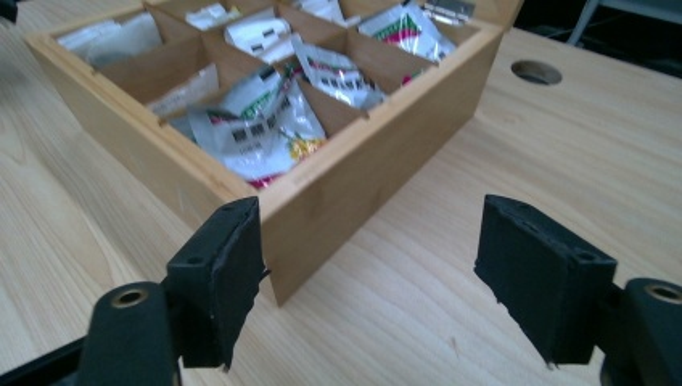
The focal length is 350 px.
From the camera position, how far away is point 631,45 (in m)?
1.71

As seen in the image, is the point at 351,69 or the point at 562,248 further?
the point at 351,69

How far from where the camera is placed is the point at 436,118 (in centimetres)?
22.7

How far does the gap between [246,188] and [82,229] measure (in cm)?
14.6

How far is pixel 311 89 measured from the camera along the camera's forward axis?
18.8 cm

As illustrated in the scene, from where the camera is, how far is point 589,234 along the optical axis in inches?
8.67

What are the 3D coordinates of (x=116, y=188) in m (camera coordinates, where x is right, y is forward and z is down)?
(-0.153, 0.238, -0.003)

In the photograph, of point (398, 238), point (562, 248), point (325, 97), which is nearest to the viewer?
point (562, 248)

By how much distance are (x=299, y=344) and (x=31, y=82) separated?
0.35 meters

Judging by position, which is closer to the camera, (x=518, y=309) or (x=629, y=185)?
(x=518, y=309)

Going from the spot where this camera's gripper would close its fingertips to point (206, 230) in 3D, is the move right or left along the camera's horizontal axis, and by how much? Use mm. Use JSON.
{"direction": "left", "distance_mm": 39}

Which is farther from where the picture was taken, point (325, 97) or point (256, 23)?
point (256, 23)

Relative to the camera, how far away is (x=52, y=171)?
0.25 m

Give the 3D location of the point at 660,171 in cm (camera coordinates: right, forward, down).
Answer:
(23.8, 25.9, -1.6)

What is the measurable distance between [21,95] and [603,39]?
2.28 m

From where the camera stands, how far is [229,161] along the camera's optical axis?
0.18 metres

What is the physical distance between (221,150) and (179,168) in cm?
2.5

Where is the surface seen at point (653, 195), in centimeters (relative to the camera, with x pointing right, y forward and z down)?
(21.9, 24.3, 0.2)

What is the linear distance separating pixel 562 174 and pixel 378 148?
161 mm

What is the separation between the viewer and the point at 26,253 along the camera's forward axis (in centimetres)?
20.3

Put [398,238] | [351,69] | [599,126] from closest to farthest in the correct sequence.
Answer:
[398,238] < [351,69] < [599,126]

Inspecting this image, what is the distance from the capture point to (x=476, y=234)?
0.22 metres

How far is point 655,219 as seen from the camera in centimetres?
22.9

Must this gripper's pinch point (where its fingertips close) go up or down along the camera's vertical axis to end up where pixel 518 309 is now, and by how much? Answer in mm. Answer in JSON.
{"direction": "down", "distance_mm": 21}

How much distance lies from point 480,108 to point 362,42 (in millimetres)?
134

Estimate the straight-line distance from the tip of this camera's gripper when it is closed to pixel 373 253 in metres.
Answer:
0.10

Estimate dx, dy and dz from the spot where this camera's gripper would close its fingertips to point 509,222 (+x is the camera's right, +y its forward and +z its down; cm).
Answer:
(3.2, -2.8, 0.1)
